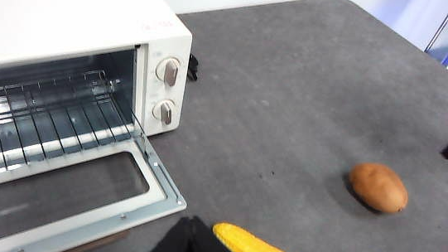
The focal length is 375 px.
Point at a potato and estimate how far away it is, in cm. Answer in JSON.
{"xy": [379, 187], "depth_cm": 57.1}
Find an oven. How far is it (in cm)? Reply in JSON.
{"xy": [42, 13], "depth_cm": 47.1}
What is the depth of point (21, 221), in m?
0.508
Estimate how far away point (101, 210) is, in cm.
49.4
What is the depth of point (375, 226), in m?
0.578
